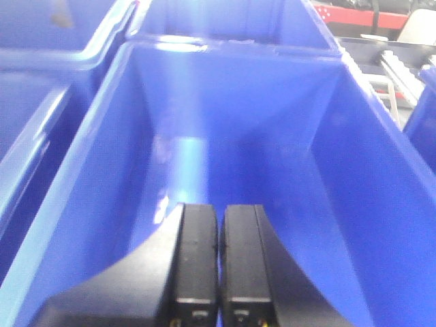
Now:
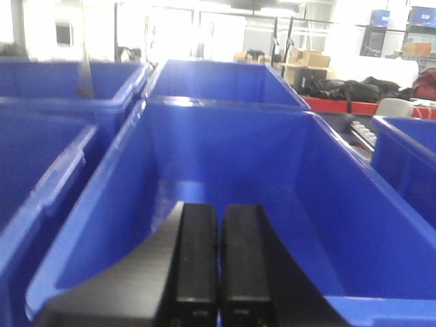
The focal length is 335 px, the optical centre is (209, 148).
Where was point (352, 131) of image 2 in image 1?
[383, 63]
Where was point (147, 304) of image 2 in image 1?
on the gripper
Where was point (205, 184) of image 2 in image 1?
[208, 142]
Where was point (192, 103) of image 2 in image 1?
[192, 48]
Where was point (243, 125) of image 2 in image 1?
[256, 76]
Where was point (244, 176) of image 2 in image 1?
[254, 134]
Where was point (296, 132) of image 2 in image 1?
[321, 85]
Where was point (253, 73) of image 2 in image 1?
out of view
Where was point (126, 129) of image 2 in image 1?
[104, 95]
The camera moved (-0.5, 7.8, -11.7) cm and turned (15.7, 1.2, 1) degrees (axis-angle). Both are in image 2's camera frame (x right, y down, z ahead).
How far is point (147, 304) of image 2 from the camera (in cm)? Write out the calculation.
Match in image 1: it moves with the camera, so can't triangulate
Estimated depth ≈ 6.3 cm
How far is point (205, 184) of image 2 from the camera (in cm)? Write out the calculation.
Match in image 1: (208, 142)
Lens distortion: small
Without the rotation = (208, 142) rotated by (-15.7, -1.2, -1) degrees = (202, 236)
Disparity in y = 236 - 184 = 52 px
Pixels from centre = 236 - 148 = 88 px
Depth = (focal length * move down - pixels from centre * move ahead) / disparity = (335 * 7.8 - 88 * (-11.7)) / 52 = (2613 - (-1029.6)) / 52 = 3642.6 / 52 = 70.0 cm
